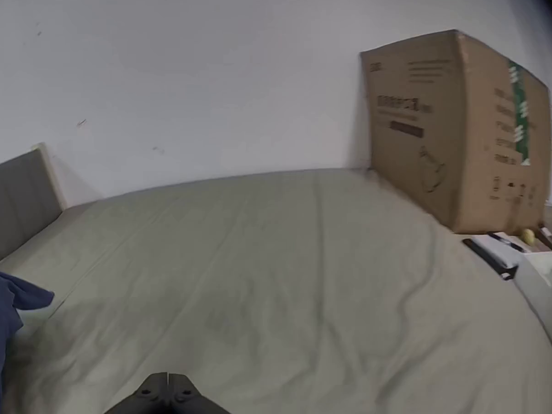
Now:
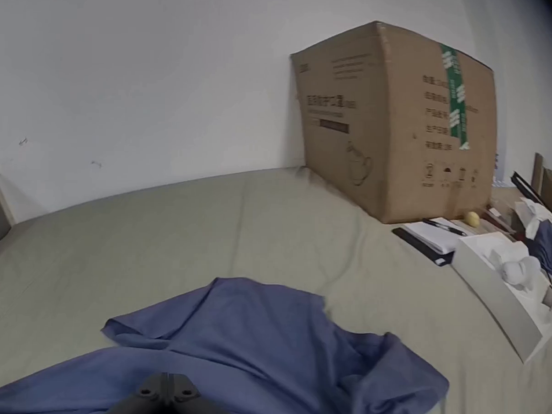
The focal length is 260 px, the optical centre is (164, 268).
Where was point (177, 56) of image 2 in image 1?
[245, 45]
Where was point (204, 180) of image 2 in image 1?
[270, 175]
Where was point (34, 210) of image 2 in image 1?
[88, 195]
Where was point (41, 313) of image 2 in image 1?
[109, 301]
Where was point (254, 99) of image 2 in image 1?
[323, 95]
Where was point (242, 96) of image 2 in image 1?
[311, 91]
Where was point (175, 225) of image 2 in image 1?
[250, 217]
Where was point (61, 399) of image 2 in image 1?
hidden
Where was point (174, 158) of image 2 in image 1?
[239, 150]
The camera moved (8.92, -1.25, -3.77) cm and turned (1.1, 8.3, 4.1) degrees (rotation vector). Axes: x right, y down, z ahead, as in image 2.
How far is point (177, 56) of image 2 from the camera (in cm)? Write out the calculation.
In image 1: (245, 45)
Lens distortion: too large to triangulate
Estimated depth: about 80.6 cm
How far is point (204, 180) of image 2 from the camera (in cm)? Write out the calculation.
In image 1: (270, 175)
Lens distortion: too large to triangulate
Estimated depth: about 102.5 cm
